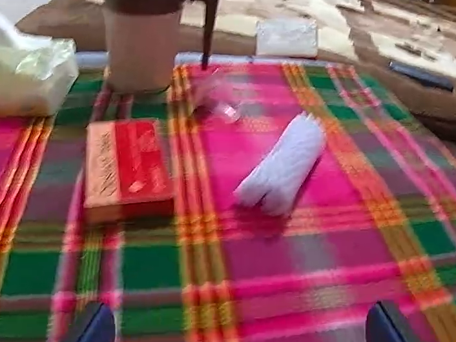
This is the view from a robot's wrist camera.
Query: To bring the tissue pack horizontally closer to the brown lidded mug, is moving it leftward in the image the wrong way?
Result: Yes.
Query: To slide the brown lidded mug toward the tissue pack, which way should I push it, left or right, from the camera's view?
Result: Left.
